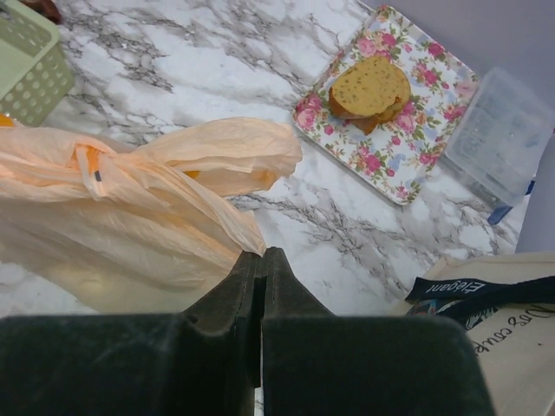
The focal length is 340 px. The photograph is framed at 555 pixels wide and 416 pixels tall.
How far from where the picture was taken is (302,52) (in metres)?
0.520

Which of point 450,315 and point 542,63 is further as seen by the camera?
point 542,63

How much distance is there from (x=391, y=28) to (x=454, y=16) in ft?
0.315

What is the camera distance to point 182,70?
0.466 m

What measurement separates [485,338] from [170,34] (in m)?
0.518

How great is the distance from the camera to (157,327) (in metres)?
0.033

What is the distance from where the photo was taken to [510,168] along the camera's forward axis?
1.697 ft

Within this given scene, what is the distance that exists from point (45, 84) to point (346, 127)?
0.380 meters

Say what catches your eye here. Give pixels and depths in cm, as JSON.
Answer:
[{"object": "twisted knot", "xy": [91, 166], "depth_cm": 16.0}]

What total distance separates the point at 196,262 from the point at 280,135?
0.241 feet

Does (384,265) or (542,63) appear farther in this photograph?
(542,63)

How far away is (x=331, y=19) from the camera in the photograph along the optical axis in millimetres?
549

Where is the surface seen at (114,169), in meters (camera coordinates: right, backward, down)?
(-0.078, -0.160, -0.019)

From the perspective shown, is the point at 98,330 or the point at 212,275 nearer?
the point at 98,330

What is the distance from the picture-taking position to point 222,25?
0.498 meters

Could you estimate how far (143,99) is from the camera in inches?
17.45

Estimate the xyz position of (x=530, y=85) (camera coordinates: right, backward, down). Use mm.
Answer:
(418, -561, -208)

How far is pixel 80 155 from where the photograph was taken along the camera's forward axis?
161mm
